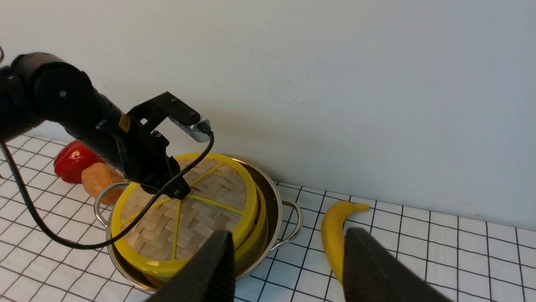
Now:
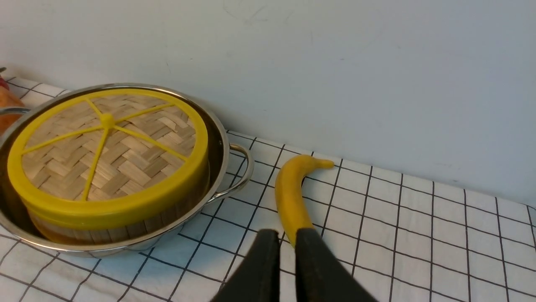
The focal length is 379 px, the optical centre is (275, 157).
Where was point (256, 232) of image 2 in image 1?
[309, 271]
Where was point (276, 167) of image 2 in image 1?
[320, 212]
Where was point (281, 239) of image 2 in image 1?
[330, 275]
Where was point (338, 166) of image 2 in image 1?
[373, 208]
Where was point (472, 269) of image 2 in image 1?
[494, 294]
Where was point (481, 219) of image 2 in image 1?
[502, 249]
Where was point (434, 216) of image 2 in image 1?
[459, 249]
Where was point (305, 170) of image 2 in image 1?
[345, 215]
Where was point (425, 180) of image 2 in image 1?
[451, 216]
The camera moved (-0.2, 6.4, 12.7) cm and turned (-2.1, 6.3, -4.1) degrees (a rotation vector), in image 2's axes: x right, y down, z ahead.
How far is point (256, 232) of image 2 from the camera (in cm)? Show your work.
Match in image 1: (309, 271)
Lens distortion: small
With the camera's turn undone = (309, 271) rotated by (2.1, -6.3, 4.1) degrees = (260, 256)
Disparity in y = 256 - 232 = 24 px
Pixels from centre = 256 - 157 = 99 px
Depth = (focal length * move down - pixels from centre * move ahead) / disparity = (379 * 6.4 - 99 * 12.7) / 24 = (2425.6 - 1257.3) / 24 = 1168.3 / 24 = 48.7 cm
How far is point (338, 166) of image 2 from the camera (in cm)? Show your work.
Match in image 1: (373, 208)
Lens distortion: small
With the camera's turn undone = (373, 208) rotated by (2.1, -6.3, 4.1) degrees = (326, 198)
Disparity in y = 198 - 166 = 32 px
Pixels from centre = 198 - 157 = 41 px
Depth = (focal length * move down - pixels from centre * move ahead) / disparity = (379 * 6.4 - 41 * 12.7) / 32 = (2425.6 - 520.7) / 32 = 1904.9 / 32 = 59.5 cm
